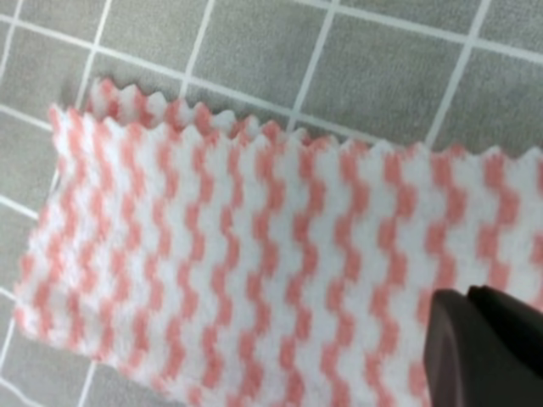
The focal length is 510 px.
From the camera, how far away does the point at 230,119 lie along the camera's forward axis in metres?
0.190

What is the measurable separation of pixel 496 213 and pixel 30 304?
186 mm

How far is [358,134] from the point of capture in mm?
174

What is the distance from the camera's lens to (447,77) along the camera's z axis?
0.164 metres

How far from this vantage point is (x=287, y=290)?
0.594ft

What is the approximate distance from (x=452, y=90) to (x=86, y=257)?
152mm

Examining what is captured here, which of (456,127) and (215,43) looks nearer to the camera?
(456,127)

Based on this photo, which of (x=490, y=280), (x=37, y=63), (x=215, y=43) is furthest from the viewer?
(x=37, y=63)

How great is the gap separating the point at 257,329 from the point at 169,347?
0.121ft

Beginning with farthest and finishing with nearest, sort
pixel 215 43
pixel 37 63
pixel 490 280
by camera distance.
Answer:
pixel 37 63 → pixel 215 43 → pixel 490 280

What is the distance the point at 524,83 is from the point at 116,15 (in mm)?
153

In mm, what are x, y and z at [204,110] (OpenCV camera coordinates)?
(-22, -40, 193)

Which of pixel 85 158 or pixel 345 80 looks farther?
pixel 85 158

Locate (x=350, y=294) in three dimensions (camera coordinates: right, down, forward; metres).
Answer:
(0.030, 0.026, 0.177)

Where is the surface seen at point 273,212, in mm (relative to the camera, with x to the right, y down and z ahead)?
(4, -2, 182)

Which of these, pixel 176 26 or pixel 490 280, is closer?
pixel 490 280

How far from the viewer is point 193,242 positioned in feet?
0.630

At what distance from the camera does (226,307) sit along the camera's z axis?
18.7 centimetres

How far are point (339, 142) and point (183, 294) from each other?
0.262 ft

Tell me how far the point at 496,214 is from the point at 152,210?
0.396 feet

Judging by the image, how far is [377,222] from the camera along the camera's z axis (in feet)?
0.570

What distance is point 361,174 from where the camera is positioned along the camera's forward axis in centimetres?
17.4

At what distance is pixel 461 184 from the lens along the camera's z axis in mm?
163
